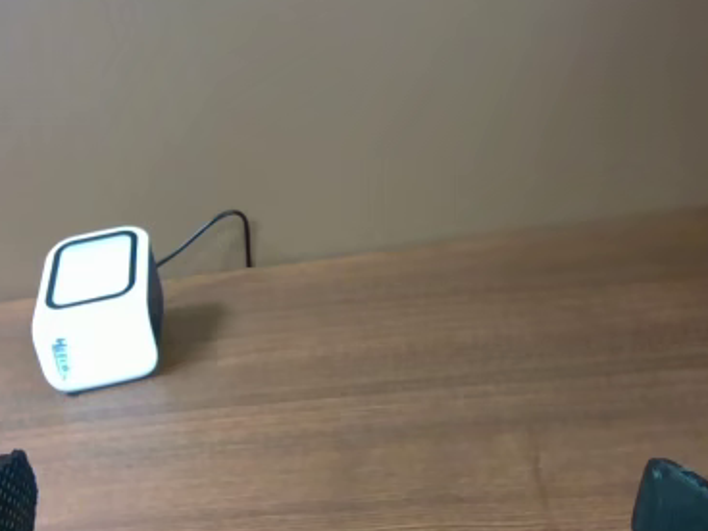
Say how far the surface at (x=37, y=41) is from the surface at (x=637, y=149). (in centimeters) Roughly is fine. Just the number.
57
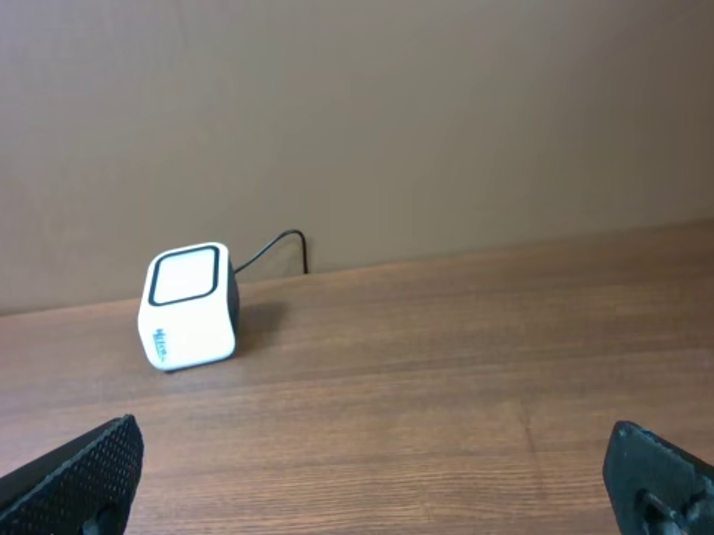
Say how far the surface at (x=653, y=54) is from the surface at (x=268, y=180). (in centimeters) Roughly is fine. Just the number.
46
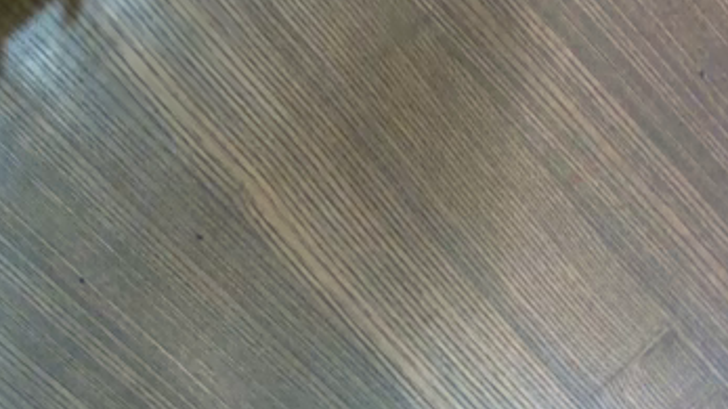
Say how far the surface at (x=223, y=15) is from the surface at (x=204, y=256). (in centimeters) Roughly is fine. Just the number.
9
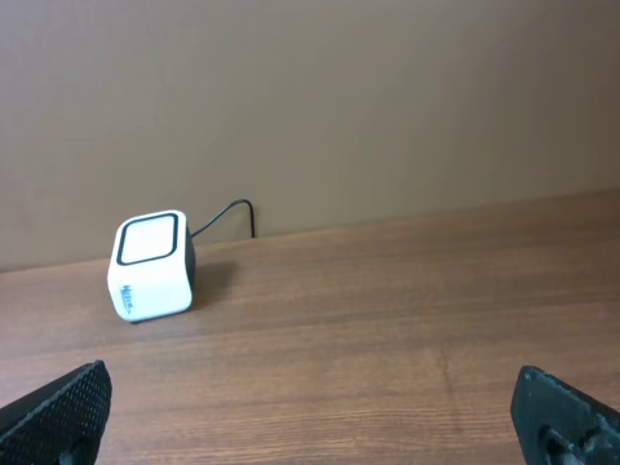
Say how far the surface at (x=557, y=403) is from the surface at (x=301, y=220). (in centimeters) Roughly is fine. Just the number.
57
